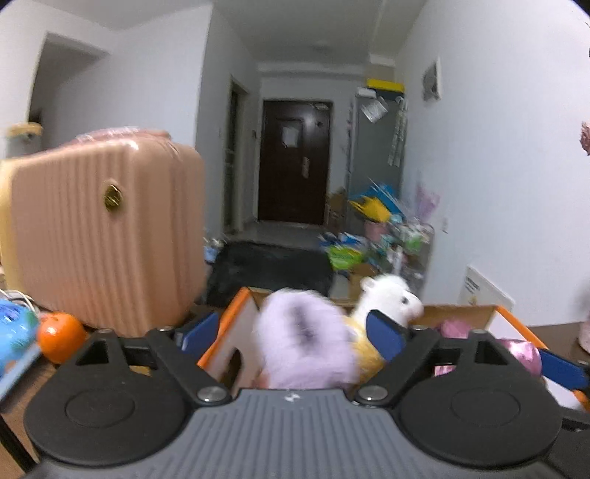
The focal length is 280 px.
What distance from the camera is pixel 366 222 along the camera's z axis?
8.275 ft

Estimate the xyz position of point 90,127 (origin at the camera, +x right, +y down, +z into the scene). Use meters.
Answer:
(-2.331, -1.363, 2.301)

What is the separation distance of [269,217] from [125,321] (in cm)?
446.9

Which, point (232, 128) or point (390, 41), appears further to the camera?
point (232, 128)

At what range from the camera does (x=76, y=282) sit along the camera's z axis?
252 millimetres

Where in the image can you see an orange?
(59, 337)

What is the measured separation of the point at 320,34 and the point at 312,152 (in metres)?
1.994

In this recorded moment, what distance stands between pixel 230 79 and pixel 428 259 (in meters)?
2.859

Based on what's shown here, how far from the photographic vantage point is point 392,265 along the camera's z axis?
6.003 ft

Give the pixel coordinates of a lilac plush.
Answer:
[304,338]

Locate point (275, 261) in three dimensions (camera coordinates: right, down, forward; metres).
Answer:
(-0.071, 0.060, 1.068)

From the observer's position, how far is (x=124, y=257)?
0.769ft

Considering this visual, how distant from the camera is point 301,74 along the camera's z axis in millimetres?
3814

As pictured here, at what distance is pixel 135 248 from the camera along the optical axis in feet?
0.757

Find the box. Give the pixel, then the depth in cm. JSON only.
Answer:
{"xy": [236, 324], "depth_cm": 24.8}

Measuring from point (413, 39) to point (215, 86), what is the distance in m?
2.062

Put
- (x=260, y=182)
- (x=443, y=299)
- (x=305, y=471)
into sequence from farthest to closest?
(x=260, y=182) > (x=443, y=299) > (x=305, y=471)

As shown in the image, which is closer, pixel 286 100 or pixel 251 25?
pixel 251 25

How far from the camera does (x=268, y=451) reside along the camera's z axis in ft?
0.136

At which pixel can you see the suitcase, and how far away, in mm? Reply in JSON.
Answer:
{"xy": [107, 235], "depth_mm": 230}

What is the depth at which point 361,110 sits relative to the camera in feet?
8.035
